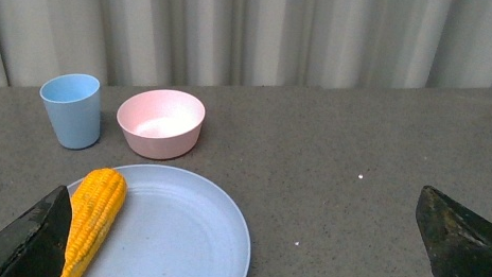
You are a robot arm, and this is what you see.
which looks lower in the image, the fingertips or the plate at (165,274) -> the plate at (165,274)
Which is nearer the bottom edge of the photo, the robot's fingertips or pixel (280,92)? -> the robot's fingertips
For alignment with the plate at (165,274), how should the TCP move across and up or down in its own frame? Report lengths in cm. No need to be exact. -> left: 4 cm, down: 27 cm
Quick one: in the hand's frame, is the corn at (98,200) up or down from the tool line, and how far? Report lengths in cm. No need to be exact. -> down: 23 cm
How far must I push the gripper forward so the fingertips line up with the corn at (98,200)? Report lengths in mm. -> 243 mm
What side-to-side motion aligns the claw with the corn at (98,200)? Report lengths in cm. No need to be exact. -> left: 11 cm
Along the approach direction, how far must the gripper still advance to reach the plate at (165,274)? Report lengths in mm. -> 187 mm
